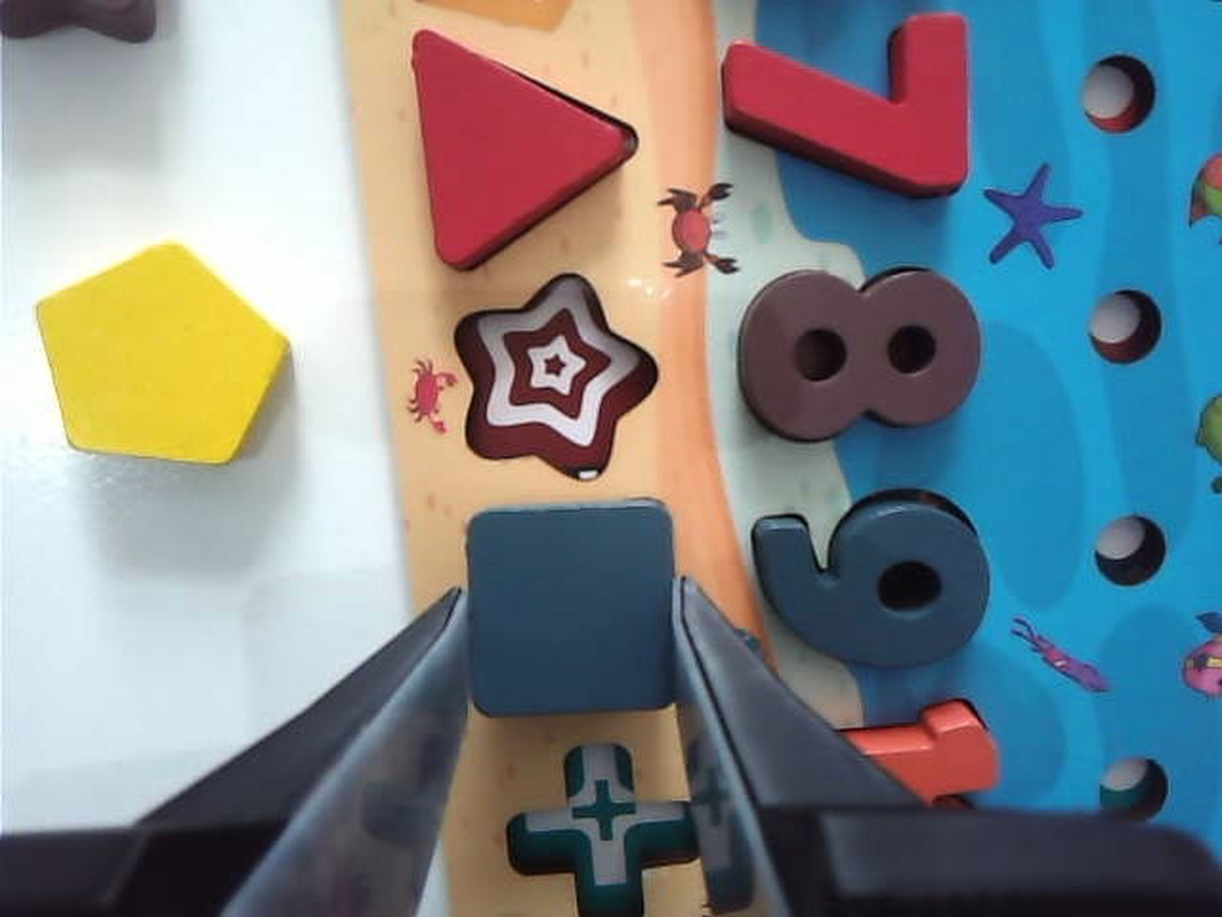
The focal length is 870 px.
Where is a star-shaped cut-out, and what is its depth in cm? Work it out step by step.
Position in the image: (554, 373)
Edges: (548, 281), (571, 477)
Apparent size = sqrt((571 - 548)**2 + (477 - 281)**2) = 197 px
Physical size ~ 3.4 cm
Distance = focal length * physical size / apparent size = 870 * 3.4 / 197 = 15.0 cm
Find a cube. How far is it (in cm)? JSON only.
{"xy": [569, 606], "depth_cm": 13.2}
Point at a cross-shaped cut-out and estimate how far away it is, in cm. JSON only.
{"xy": [606, 818], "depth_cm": 15.8}
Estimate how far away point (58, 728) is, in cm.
14.4
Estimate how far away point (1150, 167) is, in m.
0.14
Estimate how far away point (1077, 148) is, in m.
0.14
